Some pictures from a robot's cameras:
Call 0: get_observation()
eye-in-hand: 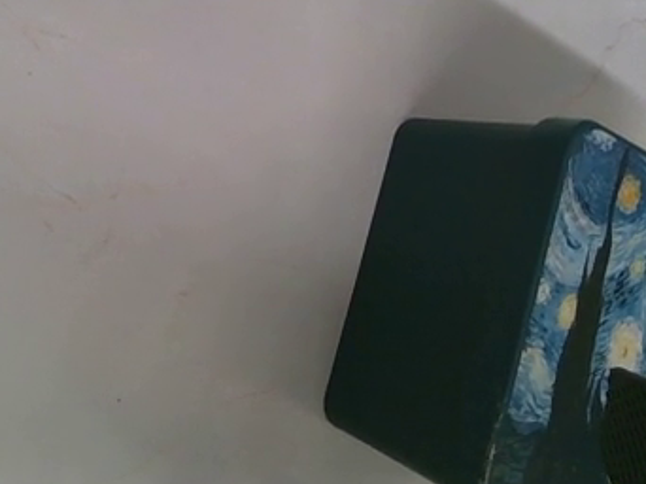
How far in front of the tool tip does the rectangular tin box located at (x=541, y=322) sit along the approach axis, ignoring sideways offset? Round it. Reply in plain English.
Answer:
The forward distance from the fingertips along the gripper's axis to the rectangular tin box located at (x=541, y=322) is 0.11 m.
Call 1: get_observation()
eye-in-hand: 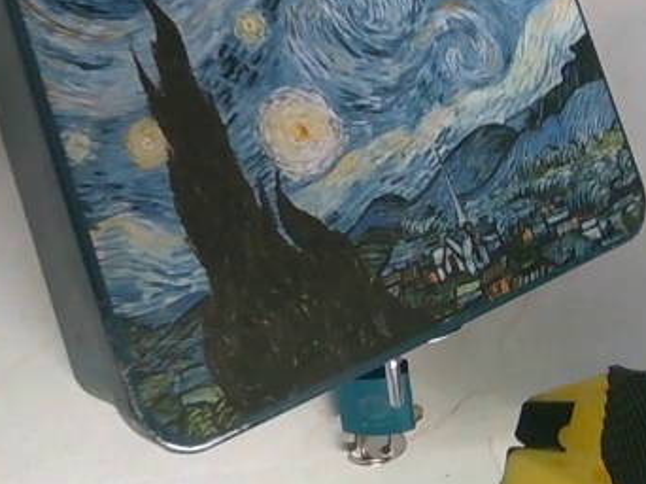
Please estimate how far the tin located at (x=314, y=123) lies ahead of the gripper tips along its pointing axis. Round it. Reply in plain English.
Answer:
The fingertips would draw level with the tin located at (x=314, y=123) after a forward move of 0.11 m.
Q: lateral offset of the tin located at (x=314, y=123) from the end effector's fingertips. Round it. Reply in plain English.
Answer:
The horizontal offset in the image from the tool tip to the tin located at (x=314, y=123) is 0.02 m right.
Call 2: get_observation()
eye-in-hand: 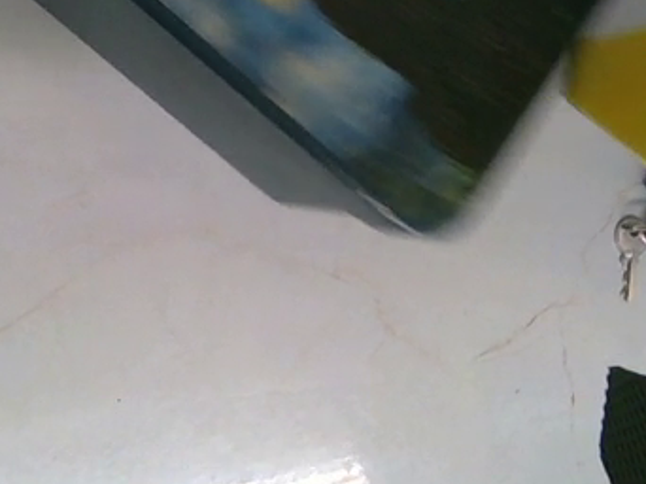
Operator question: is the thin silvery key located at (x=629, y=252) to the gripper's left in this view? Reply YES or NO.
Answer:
NO
